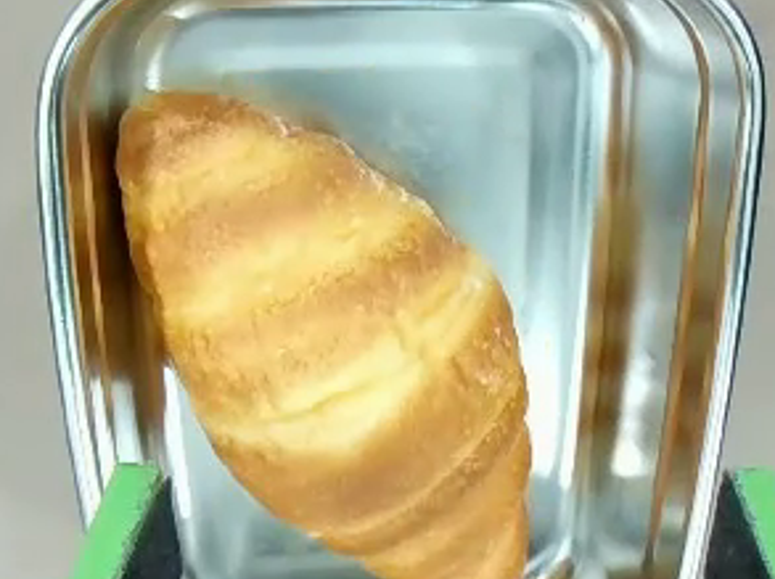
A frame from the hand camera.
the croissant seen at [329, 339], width ~6.5 centimetres.
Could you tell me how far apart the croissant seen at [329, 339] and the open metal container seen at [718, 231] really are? ~7.9 centimetres.
